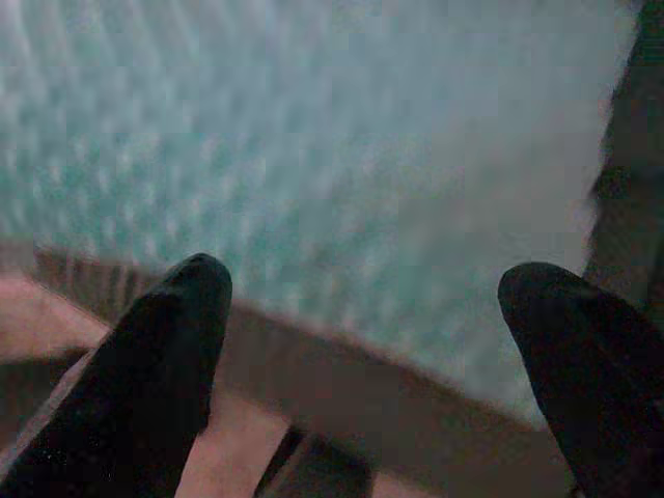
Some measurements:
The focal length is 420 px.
point [284, 388] z distance from camera:
209mm
point [177, 405] z distance from camera:
69mm
point [151, 397] z distance from camera:
60mm
point [30, 333] z distance from camera:
913mm
